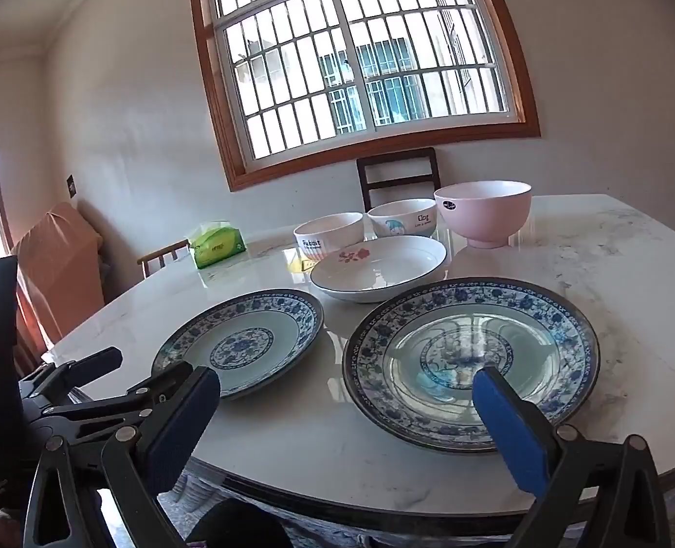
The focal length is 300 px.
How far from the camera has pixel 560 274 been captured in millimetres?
284

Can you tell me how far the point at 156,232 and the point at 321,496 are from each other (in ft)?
6.738

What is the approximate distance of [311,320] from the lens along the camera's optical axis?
299 millimetres

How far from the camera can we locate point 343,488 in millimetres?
141

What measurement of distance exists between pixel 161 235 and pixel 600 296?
2119 millimetres

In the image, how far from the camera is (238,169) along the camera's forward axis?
1476mm

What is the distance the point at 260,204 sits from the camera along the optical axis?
1.482 meters

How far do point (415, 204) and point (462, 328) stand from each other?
1.048 ft

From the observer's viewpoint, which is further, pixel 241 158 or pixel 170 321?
pixel 241 158

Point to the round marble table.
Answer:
(639, 292)

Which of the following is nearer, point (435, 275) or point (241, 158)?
point (435, 275)

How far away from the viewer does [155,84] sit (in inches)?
51.85

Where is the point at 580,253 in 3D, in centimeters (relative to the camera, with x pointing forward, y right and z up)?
(31.4, 33.5, 3.2)

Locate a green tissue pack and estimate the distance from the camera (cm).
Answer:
(215, 244), 68.5 cm

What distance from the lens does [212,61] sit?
1.225 meters

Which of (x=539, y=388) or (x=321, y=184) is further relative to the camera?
(x=321, y=184)

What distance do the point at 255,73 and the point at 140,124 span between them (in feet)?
2.691

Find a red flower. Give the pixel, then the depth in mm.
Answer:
[354, 256], 439 mm

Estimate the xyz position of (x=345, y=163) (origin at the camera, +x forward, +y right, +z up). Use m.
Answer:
(1.289, 0.033, 0.501)

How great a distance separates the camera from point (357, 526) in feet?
0.407

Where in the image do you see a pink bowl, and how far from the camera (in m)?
(483,212), 0.345 m
